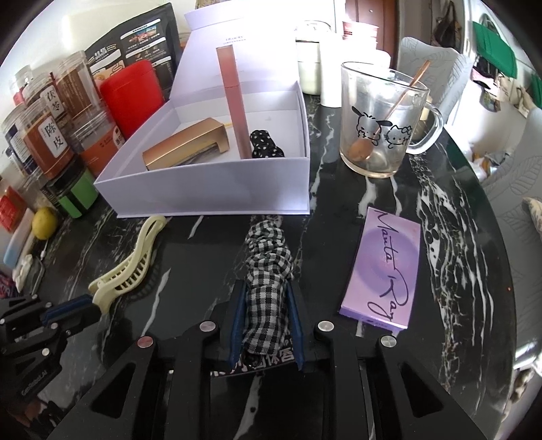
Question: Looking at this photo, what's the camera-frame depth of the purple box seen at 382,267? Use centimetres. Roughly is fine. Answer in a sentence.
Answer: Relative to the camera, the purple box seen at 382,267 sits at a depth of 13 cm.

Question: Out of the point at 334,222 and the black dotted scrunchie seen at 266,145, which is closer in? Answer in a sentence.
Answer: Between the point at 334,222 and the black dotted scrunchie seen at 266,145, the one more in the foreground is the point at 334,222.

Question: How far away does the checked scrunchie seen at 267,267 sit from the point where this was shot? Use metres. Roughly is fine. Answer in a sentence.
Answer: From the lens, the checked scrunchie seen at 267,267 is about 0.12 m away.

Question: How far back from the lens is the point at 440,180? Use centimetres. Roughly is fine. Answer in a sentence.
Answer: Looking through the camera, the point at 440,180 is about 19 cm away.

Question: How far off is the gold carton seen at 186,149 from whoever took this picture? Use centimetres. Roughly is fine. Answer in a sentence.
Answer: The estimated depth of the gold carton seen at 186,149 from the camera is 21 cm.

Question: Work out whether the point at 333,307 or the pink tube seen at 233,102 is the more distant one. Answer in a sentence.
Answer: In terms of distance to the camera, between the point at 333,307 and the pink tube seen at 233,102 the larger belongs to the pink tube seen at 233,102.

